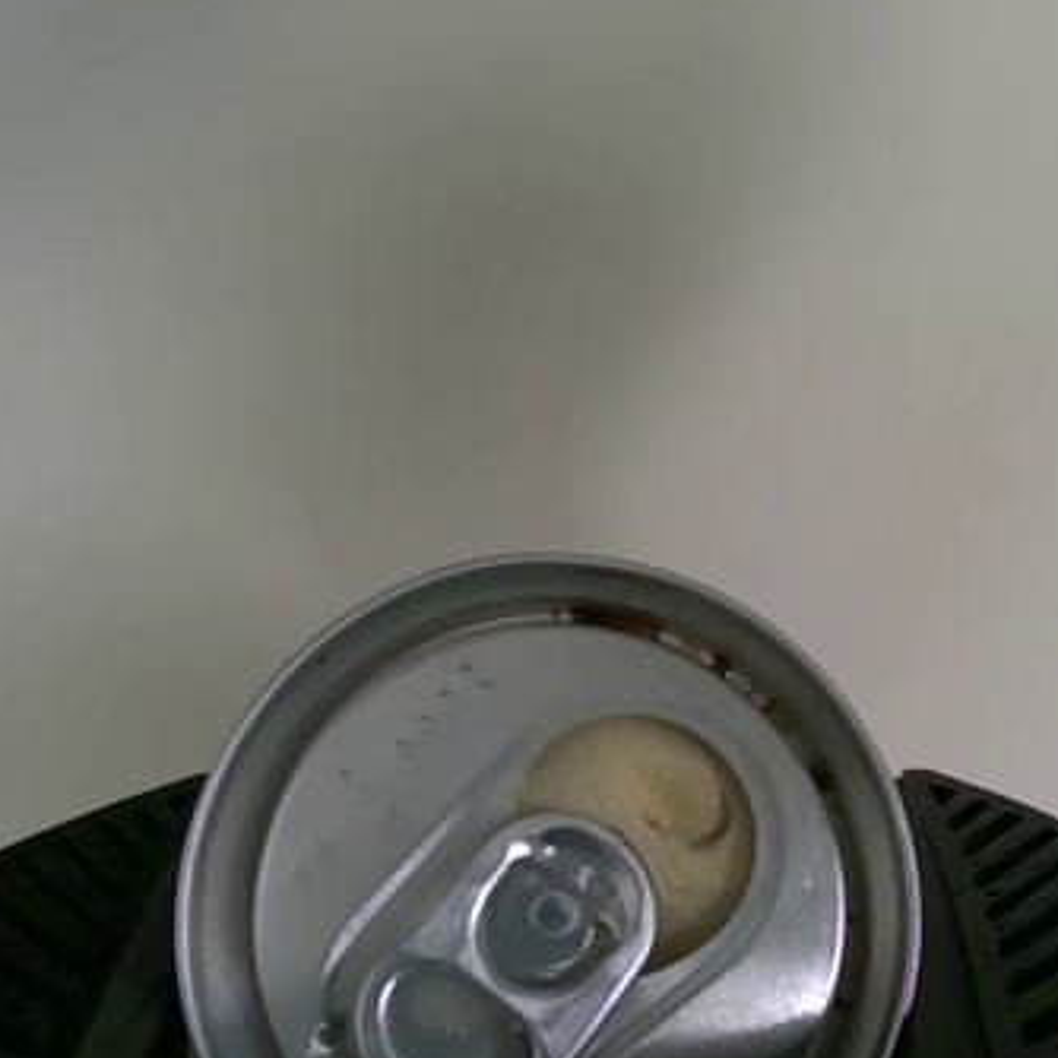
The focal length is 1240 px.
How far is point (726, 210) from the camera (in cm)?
26.5
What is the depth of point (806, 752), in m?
0.11
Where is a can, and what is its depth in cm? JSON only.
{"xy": [546, 885], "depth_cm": 9.7}
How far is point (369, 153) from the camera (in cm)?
25.8
